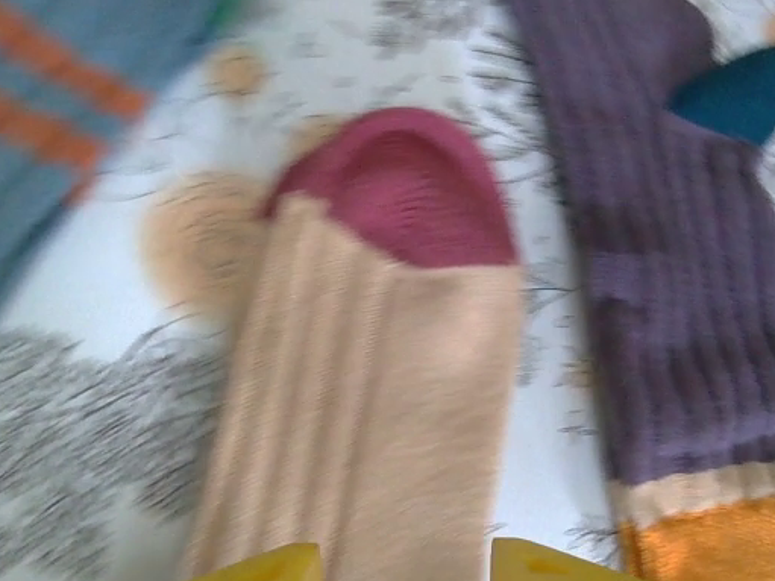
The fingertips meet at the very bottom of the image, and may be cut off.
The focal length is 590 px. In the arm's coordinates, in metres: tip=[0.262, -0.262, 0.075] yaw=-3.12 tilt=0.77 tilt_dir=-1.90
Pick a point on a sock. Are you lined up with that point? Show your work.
Sock: at (358, 446)
Going straight down, the gripper lands at: (337, 551)
Error right in the picture ≈ 0.006 m
Error up in the picture ≈ 0.024 m
Picture right, in the arm's axes = (cos(yaw), sin(yaw)) = (cos(-3.12), sin(-3.12)) = (-1.000, -0.022)
Picture up, in the arm's axes = (-sin(yaw), cos(yaw)) = (0.022, -1.000)
Move = error right × picture right + error up × picture up = 0.006 × (-1.000, -0.022) + 0.024 × (0.022, -1.000) = (-0.005, -0.024) m
New position = tip + move = (0.262, -0.262) + (-0.005, -0.024) = (0.257, -0.286) m
Distance to move = √((-0.005)² + (-0.024)²) = 0.025 m
Lined up (within 0.02 m)? 0.025 ≥ 0.02, so no
